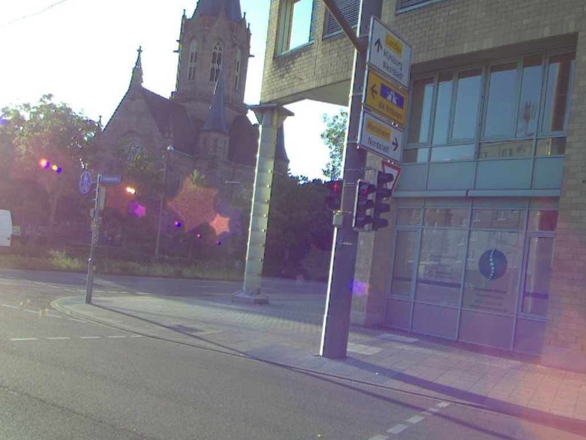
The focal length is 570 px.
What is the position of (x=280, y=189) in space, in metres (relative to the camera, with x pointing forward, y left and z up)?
(72.47, 1.58, 3.56)

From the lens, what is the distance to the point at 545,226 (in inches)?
557

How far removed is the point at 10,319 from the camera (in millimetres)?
10706

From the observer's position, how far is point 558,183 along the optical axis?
13.3 meters

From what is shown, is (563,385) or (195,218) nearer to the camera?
(563,385)

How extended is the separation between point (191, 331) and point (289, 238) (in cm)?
5778

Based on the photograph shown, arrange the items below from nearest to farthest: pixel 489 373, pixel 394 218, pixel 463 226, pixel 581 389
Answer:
pixel 581 389, pixel 489 373, pixel 394 218, pixel 463 226

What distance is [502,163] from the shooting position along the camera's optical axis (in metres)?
14.2

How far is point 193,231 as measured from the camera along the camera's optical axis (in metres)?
60.5

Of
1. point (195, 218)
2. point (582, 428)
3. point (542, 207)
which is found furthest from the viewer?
point (195, 218)

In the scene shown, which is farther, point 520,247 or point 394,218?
point 394,218

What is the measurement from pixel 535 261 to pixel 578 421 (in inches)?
245

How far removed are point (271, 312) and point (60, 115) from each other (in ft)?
106

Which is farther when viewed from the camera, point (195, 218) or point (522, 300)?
point (195, 218)

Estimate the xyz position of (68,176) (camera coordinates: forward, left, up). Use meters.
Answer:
(46.80, 18.59, 3.41)

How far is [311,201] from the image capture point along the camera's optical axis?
74245 mm

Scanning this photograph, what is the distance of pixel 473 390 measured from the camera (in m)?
9.10

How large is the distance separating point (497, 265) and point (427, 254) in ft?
6.45

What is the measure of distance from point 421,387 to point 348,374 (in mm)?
1197

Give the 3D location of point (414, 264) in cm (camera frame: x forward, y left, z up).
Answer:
(1547, -324, -114)

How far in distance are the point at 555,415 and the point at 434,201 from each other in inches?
319

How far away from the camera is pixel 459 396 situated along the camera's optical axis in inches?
340

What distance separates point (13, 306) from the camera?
12.8 metres
